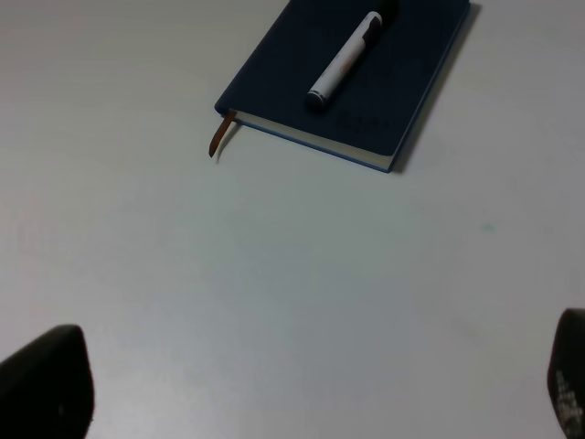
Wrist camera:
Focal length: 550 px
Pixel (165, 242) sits 39.7 centimeters from the camera.
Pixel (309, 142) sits 42.7 centimeters from the camera.
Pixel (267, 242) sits 39.1 centimeters from the camera.
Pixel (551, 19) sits 48.9 centimeters from the camera.
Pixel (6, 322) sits 37.2 centimeters from the camera.
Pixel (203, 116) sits 45.6 centimeters from the camera.
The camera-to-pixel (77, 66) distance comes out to 49.5 centimeters.
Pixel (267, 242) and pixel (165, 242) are 7.3 centimeters apart.
